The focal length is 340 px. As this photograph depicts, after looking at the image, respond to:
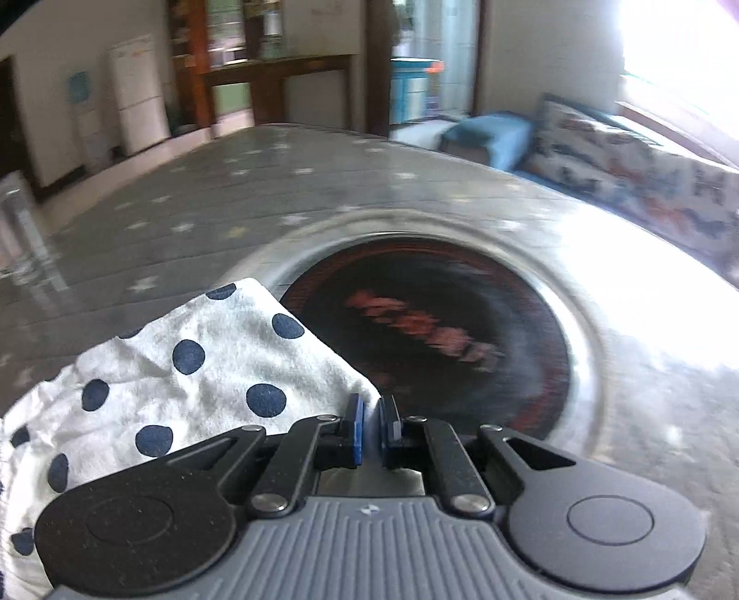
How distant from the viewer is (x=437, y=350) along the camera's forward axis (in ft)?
0.779

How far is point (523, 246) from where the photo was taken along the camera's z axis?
33.0cm

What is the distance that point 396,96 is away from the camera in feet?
8.346

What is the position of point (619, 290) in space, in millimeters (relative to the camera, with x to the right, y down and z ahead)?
(256, -30, 287)

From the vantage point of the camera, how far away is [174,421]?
0.140m

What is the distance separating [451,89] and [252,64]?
105.55 inches

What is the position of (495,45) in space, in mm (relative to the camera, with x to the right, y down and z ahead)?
(717, -1566, 1405)

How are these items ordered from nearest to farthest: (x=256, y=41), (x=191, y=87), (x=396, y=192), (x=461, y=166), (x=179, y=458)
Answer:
1. (x=179, y=458)
2. (x=396, y=192)
3. (x=461, y=166)
4. (x=256, y=41)
5. (x=191, y=87)

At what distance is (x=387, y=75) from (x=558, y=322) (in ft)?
8.383

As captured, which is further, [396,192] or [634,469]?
[396,192]

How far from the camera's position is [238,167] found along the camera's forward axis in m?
0.493

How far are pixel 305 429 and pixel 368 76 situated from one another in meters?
2.650

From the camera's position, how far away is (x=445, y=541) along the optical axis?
44mm

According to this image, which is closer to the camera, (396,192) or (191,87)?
(396,192)

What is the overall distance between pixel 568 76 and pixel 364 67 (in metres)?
1.408

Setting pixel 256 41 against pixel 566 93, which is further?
pixel 256 41

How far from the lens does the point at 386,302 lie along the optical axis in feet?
0.885

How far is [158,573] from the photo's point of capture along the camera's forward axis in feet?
0.101

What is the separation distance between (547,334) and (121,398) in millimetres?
289

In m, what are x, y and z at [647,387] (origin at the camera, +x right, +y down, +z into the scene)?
(0.222, 0.054, 0.205)

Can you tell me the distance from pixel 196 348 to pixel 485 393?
0.177m

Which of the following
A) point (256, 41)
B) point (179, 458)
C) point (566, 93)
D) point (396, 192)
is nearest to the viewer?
point (179, 458)

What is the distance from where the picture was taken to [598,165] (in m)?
1.226
